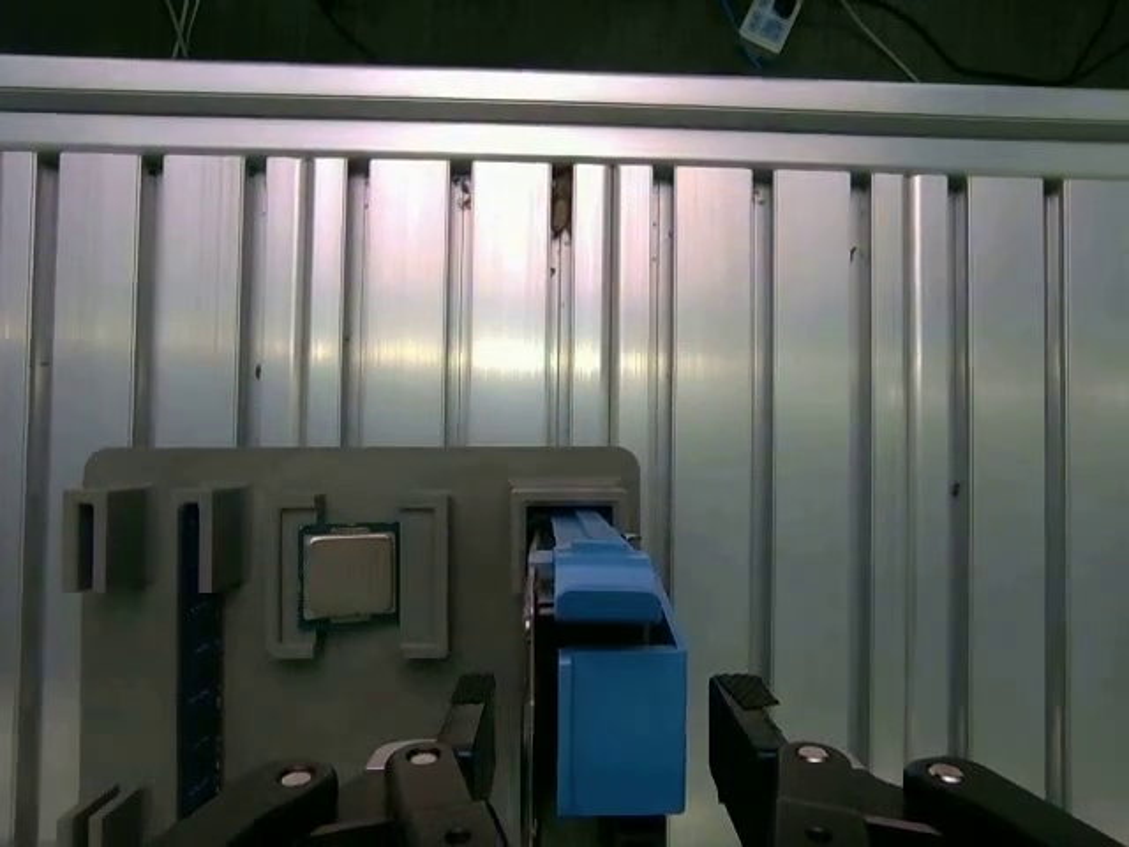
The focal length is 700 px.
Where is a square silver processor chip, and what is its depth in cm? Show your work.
Position in the image: (350, 565)
Endpoints: (346, 530), (349, 620)
Span in pixels = √((349 - 346)² + (620 - 530)²) = 90 px
Physical span ≈ 3.2 cm
Distance from the camera = focal length · physical span / span in pixels = 700 · 3.2 / 90 = 24.9 cm
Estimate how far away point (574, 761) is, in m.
0.110
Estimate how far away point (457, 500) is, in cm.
26.1
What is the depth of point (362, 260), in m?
0.277
